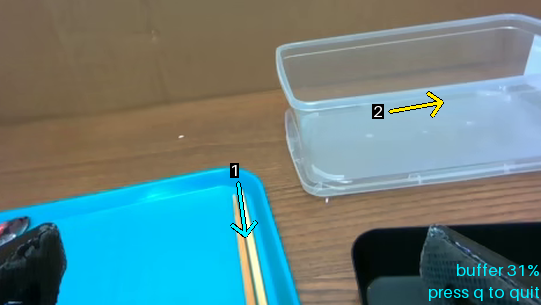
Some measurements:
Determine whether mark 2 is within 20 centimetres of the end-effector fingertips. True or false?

False.

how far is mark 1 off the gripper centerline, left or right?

0.2 centimetres to the right.

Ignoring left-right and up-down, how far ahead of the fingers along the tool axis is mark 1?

19.1 centimetres.

